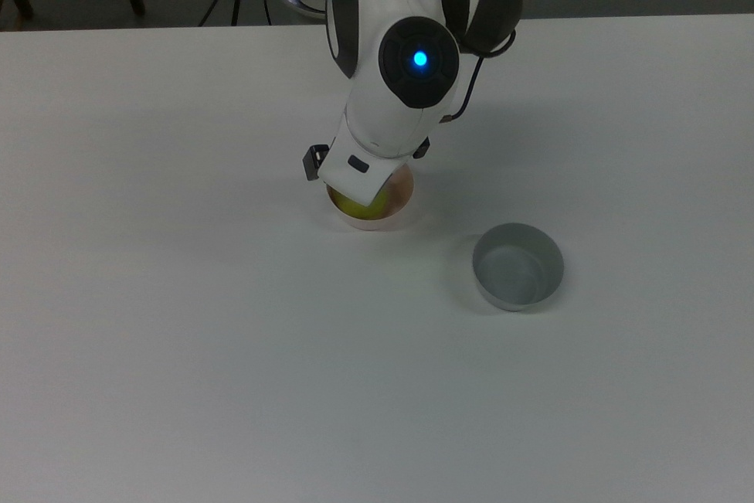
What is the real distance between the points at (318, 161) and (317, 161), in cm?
0.3
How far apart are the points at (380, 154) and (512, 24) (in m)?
0.17
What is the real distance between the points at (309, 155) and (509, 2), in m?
0.29
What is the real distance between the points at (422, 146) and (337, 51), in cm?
21.6
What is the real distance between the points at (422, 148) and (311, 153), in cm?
13.1
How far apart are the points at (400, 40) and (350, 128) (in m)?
0.14
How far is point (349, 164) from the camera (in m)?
0.69
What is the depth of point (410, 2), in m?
0.58
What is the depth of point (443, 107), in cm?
58.6
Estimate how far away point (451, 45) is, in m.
0.57
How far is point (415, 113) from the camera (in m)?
0.58
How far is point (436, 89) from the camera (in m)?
0.57
